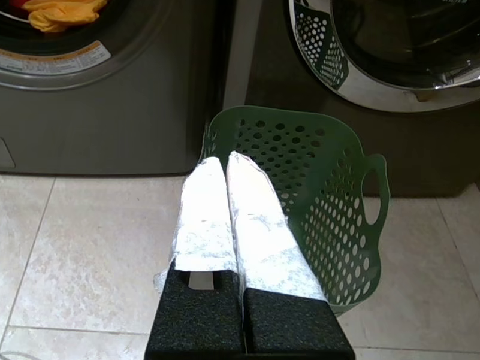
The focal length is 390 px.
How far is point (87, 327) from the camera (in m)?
0.80
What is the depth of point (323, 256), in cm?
79.0
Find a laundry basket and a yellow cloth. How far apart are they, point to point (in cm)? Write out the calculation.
Laundry basket: pixel (301, 145), depth ≈ 80.4 cm
Yellow cloth: pixel (64, 10), depth ≈ 76.2 cm
Gap across the image ≈ 54.6 cm
Depth gap = 80.4 − 76.2 = 4.2 cm
Straight-line distance = √(gap across the image² + depth gap²) = √(54.6² + 4.2²) = 54.8 cm
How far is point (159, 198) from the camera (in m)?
1.01
